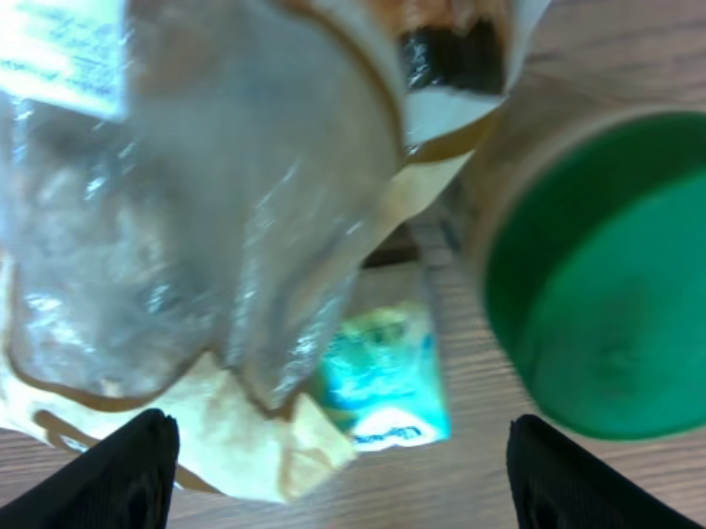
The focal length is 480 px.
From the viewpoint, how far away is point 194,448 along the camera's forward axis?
0.141 m

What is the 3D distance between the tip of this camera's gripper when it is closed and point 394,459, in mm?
156

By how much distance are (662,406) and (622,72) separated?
101 millimetres

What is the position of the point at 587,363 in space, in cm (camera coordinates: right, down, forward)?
(4.5, 1.9, 9.1)

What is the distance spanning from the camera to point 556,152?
91 mm

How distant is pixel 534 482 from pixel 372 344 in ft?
0.256

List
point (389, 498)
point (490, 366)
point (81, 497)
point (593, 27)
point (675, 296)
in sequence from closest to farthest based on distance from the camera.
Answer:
point (81, 497)
point (675, 296)
point (593, 27)
point (490, 366)
point (389, 498)

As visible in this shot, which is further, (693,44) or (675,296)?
(693,44)

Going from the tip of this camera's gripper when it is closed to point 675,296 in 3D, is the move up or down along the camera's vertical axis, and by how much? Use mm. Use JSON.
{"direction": "up", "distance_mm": 29}

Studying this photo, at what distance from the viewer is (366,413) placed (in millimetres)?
175

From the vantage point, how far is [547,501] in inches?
3.14

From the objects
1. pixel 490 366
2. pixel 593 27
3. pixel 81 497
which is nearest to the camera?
pixel 81 497

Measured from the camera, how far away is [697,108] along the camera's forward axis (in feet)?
0.500

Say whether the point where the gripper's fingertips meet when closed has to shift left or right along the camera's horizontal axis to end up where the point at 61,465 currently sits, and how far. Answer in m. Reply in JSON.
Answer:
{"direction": "left", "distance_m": 0.133}

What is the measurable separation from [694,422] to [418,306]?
0.078 meters

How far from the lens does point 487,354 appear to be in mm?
203

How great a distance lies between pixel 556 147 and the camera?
3.62 inches

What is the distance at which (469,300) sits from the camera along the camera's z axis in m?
0.186

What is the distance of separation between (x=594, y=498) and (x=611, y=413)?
40 millimetres

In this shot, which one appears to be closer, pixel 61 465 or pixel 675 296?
pixel 675 296

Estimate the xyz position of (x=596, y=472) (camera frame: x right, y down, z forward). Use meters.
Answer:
(0.036, 0.030, 0.069)

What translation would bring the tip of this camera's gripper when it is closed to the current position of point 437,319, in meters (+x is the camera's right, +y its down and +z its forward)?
(0.034, -0.013, 0.095)

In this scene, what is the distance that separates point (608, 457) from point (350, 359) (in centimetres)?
18.1

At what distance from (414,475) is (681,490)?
0.167 metres

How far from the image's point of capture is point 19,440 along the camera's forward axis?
205 mm

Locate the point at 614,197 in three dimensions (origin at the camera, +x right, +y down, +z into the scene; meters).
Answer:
(0.042, -0.011, 0.076)

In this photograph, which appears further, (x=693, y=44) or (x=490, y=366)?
(x=490, y=366)
